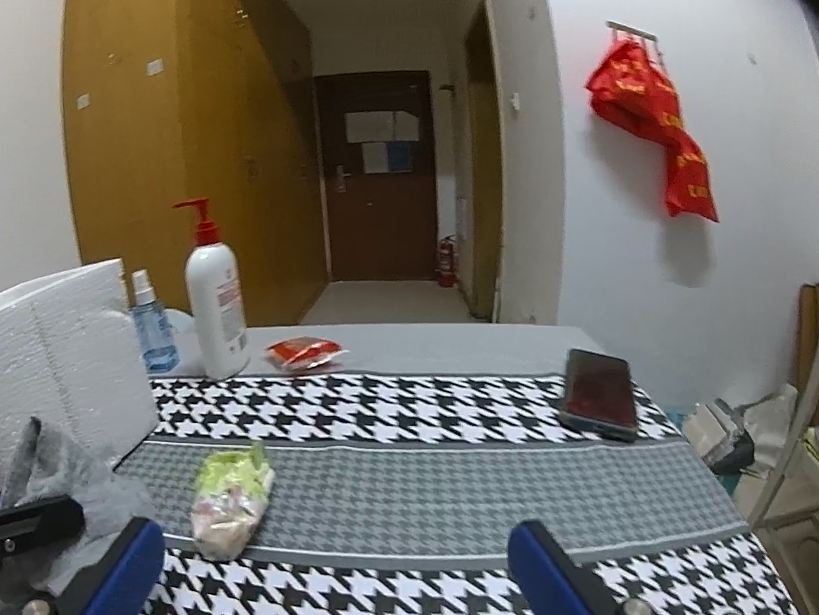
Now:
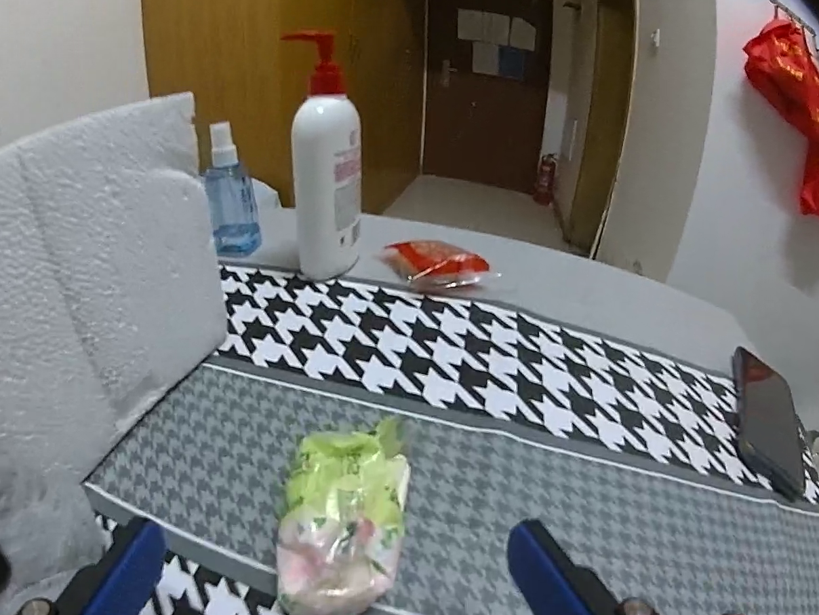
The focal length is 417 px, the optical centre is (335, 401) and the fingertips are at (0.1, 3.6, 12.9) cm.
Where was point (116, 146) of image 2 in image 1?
[80, 298]
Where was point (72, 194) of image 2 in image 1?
[60, 327]
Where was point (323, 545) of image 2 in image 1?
[215, 503]
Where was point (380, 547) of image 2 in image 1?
[246, 500]
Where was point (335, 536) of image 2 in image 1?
[220, 497]
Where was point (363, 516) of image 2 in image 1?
[235, 485]
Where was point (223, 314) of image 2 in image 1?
[155, 409]
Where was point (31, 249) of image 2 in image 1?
[40, 359]
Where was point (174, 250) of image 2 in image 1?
[118, 363]
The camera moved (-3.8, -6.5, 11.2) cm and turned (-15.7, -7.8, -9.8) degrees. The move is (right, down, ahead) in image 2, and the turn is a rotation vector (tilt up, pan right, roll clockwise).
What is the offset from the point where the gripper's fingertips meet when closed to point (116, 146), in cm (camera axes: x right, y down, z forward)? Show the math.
Same point in image 1: (80, 298)
Lens distortion: too large to triangulate
Estimated depth ≈ 13.9 cm
Right of the camera ≈ -9.6 cm
Down from the camera ≈ -11.2 cm
From the fingertips = (right, down, depth) - fingertips = (-9.6, -11.2, 13.9) - (0.1, 3.6, 12.9) = (-9.7, -14.8, 1.0) cm
Would the fingertips close on that exact spot? no
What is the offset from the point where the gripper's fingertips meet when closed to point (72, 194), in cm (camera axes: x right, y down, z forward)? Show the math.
Same point in image 1: (60, 327)
Lens distortion: too large to triangulate
Estimated depth ≈ 13.0 cm
Right of the camera ≈ -10.8 cm
Down from the camera ≈ -8.5 cm
From the fingertips = (right, down, depth) - fingertips = (-10.8, -8.5, 13.0) - (0.1, 3.6, 12.9) = (-10.9, -12.1, 0.1) cm
Would the fingertips close on that exact spot? no
